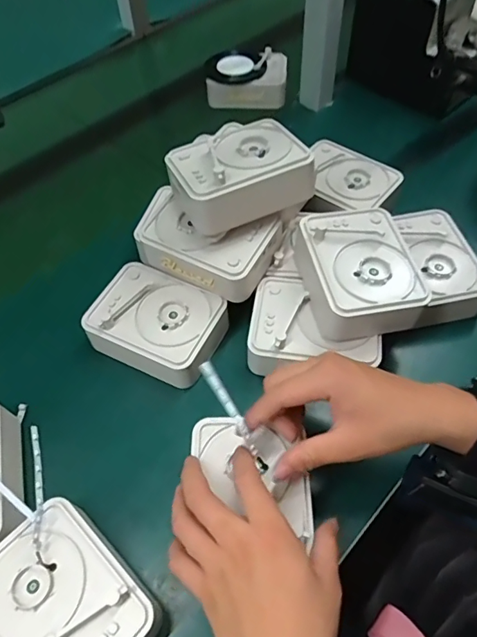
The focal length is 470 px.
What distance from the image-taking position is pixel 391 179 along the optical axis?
58.0 centimetres

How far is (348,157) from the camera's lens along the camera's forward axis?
59.7 cm

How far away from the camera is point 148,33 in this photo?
3.025ft

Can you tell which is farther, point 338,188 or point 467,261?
point 338,188

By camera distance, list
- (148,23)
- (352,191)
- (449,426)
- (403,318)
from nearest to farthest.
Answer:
(449,426)
(403,318)
(352,191)
(148,23)

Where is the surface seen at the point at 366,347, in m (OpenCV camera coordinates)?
(0.121, 0.028, 0.446)

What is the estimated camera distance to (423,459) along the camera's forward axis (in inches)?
14.93

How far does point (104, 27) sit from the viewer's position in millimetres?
1015

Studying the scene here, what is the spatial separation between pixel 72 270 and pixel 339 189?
38.2cm

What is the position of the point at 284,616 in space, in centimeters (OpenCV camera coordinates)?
(2.8, 18.2, 29.1)

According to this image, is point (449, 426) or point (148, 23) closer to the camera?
point (449, 426)

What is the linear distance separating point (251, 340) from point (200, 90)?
49.5 centimetres

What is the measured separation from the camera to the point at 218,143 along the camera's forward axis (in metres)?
0.452

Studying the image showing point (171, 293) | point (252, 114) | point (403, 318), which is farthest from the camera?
point (252, 114)

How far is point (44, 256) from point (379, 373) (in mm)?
507

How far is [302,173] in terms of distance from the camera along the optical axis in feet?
1.459

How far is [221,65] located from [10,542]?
71.9 centimetres

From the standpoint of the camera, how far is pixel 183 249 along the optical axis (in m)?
0.466

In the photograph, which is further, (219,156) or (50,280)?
(50,280)

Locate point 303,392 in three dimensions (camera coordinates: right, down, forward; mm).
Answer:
(48, 54, 349)

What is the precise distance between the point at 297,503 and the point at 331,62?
0.618 meters

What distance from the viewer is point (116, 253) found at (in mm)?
670
